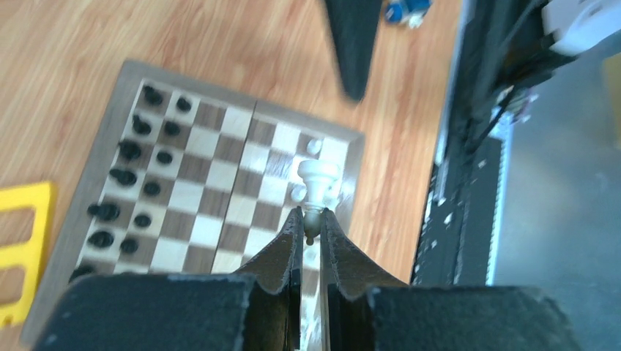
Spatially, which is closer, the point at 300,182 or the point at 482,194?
the point at 300,182

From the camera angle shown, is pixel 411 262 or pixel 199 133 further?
pixel 411 262

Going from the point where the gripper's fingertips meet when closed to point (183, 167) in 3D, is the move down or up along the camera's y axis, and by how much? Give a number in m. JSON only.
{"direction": "up", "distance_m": 0.029}

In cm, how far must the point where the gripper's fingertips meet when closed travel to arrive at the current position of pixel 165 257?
23.4

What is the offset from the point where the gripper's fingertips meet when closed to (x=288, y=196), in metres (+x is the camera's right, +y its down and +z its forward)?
(-0.030, 0.003, 0.215)

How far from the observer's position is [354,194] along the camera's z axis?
396 mm

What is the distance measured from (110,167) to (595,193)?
0.737 metres

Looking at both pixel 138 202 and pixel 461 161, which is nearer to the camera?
pixel 138 202

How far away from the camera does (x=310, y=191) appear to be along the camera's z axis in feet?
0.468

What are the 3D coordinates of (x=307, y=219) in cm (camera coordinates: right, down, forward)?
(-0.4, 1.7, 13.1)

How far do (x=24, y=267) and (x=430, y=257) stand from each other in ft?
1.498

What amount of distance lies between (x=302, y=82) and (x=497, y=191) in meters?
0.338

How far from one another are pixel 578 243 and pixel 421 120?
13.77 inches

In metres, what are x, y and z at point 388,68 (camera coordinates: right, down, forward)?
(0.105, -0.162, 0.462)

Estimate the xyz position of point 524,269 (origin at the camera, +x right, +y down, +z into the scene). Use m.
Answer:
(0.320, 0.140, 0.482)

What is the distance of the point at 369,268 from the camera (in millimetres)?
82

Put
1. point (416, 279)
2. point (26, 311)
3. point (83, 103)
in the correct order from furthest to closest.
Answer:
point (416, 279) → point (83, 103) → point (26, 311)

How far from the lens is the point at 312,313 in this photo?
0.324 feet

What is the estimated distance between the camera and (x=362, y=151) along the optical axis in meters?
0.402

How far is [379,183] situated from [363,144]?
6.3cm

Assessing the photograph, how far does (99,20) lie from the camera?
13.92 inches

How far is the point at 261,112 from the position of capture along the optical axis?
36.9 cm

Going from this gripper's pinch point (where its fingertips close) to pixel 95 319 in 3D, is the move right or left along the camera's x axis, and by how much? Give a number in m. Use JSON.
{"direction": "left", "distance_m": 0.021}

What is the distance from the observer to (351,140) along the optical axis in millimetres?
399

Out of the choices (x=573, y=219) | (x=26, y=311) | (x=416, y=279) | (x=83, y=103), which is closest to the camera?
(x=26, y=311)

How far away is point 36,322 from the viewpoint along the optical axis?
27.9cm

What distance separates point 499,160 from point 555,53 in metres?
0.180
